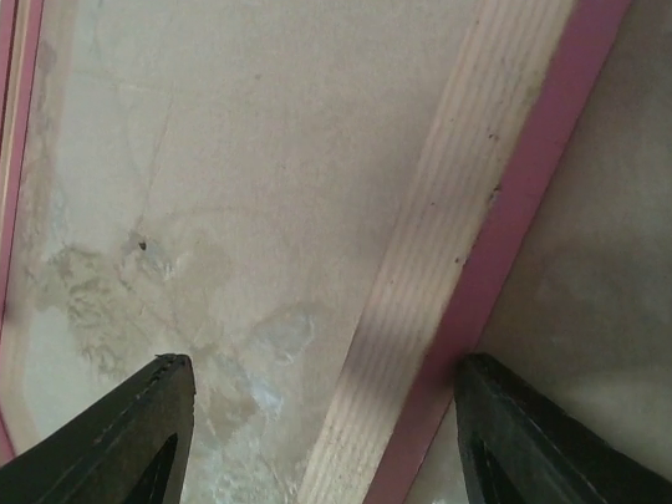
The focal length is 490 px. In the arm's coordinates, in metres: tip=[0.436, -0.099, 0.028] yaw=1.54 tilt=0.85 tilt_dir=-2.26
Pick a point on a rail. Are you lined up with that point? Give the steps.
Rail: at (484, 203)
Where the gripper would land if lowered vertically: (356, 371)
Gap right in the picture ≈ 0.030 m
Gap up in the picture ≈ 0.035 m
Picture right, in the arm's axes = (cos(yaw), sin(yaw)) = (cos(1.54), sin(1.54)) = (0.031, 1.000)
Picture up, in the arm's axes = (-sin(yaw), cos(yaw)) = (-1.000, 0.031)
Move = gap right × picture right + gap up × picture up = 0.030 × (0.031, 1.000) + 0.035 × (-1.000, 0.031) = (-0.034, 0.031) m
New position = tip + move = (0.436, -0.099) + (-0.034, 0.031) = (0.402, -0.068) m
Distance to move = √((-0.034)² + 0.031²) = 0.046 m
Lined up (within 0.02 m)? 0.046 ≥ 0.02, so no
